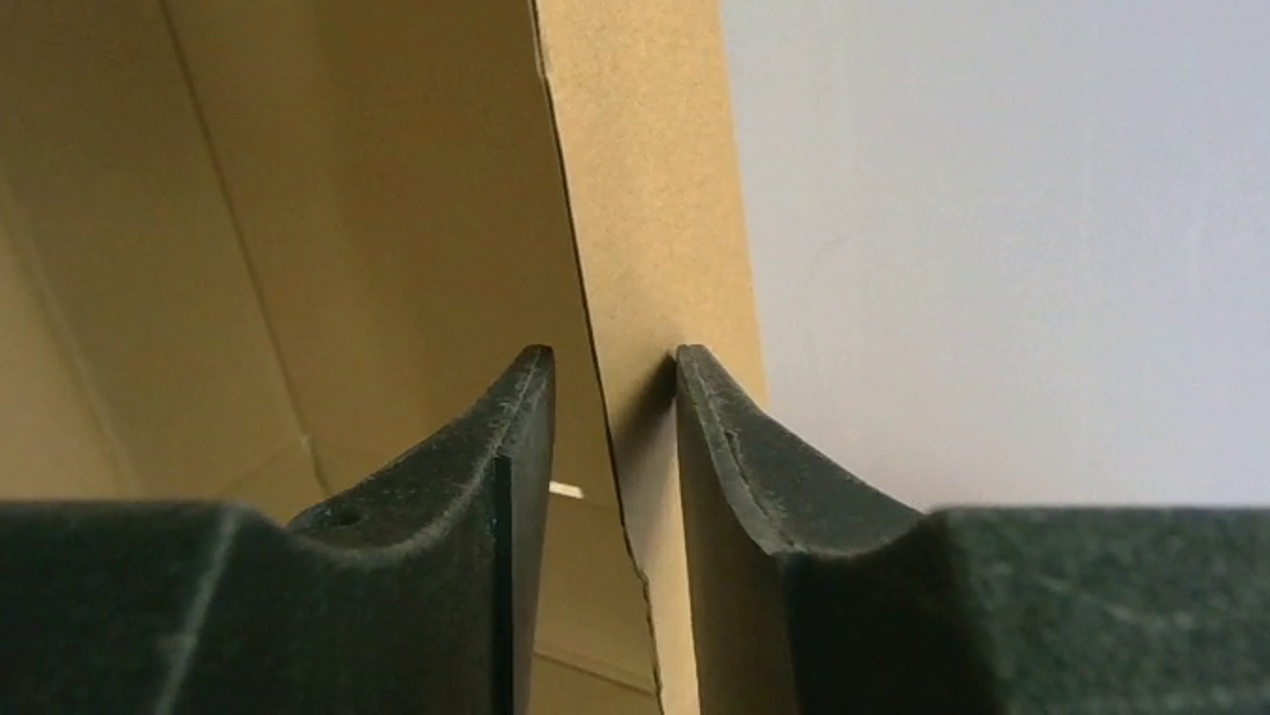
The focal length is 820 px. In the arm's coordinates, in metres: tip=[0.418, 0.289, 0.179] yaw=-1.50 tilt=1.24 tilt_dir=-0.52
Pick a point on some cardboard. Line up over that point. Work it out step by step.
Cardboard: pixel (320, 66)
Spot straight below the gripper: (132, 333)
Gap right in the image ≈ 0.014 m
Gap up in the image ≈ 0.072 m
Image right, in the arm's axes = (cos(yaw), sin(yaw)) = (cos(-1.50), sin(-1.50)) = (0.071, -0.997)
Image up, in the arm's axes = (-sin(yaw), cos(yaw)) = (0.997, 0.071)
Move = gap right * image right + gap up * image up = 0.014 * (0.071, -0.997) + 0.072 * (0.997, 0.071) = (0.073, -0.009) m
Goal = tip + move = (0.418, 0.289) + (0.073, -0.009) = (0.491, 0.280) m
Length of the move = sqrt(0.073^2 + (-0.009)^2) = 0.074 m
Already lined up (within 0.02 m)? 0.074 >= 0.02, so no
